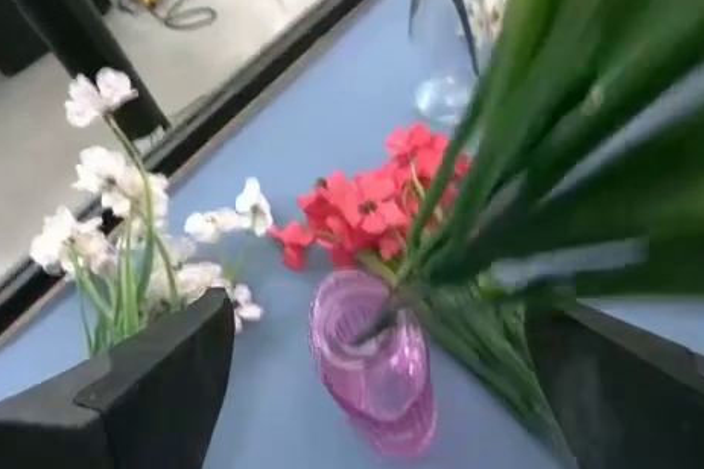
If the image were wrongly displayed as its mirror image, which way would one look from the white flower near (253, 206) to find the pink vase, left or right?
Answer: Left.
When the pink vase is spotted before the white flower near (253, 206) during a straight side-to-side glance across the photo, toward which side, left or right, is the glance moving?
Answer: Left.
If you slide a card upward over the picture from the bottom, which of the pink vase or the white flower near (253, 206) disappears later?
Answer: The white flower.
